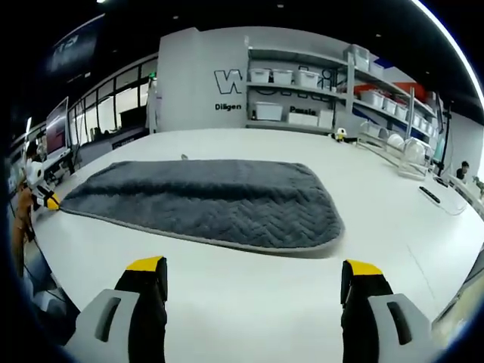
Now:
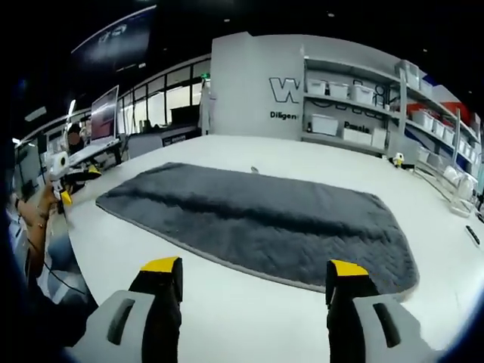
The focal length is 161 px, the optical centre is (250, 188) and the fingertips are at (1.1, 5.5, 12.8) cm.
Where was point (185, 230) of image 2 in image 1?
[120, 210]
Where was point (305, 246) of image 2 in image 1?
[211, 209]
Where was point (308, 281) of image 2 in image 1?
[210, 237]
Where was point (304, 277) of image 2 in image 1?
[207, 233]
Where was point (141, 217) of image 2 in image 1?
[90, 208]
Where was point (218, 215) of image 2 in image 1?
[146, 193]
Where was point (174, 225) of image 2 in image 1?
[113, 209]
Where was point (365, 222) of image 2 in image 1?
[280, 185]
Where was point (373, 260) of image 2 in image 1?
[284, 217]
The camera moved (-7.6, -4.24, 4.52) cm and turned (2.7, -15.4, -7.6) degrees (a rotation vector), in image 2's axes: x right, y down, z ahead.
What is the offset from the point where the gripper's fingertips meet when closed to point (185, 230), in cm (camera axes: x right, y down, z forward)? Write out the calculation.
Same point in image 1: (120, 210)
Lens distortion: too large to triangulate
Depth ≈ 23.5 cm
Right of the camera ≈ -10.4 cm
Down from the camera ≈ 6.7 cm
From the fingertips = (right, down, depth) − fingertips = (-10.4, 6.7, 23.5) − (1.1, 5.5, 12.8) = (-11.5, 1.2, 10.7) cm
Would closing now pinch that exact spot? no
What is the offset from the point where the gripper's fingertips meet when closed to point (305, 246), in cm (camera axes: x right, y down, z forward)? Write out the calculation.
Same point in image 1: (211, 209)
Lens distortion: too large to triangulate
Depth ≈ 21.0 cm
Right of the camera ≈ 7.7 cm
Down from the camera ≈ 8.2 cm
From the fingertips = (right, down, depth) − fingertips = (7.7, 8.2, 21.0) − (1.1, 5.5, 12.8) = (6.6, 2.7, 8.2) cm
Would closing now pinch that exact spot? no
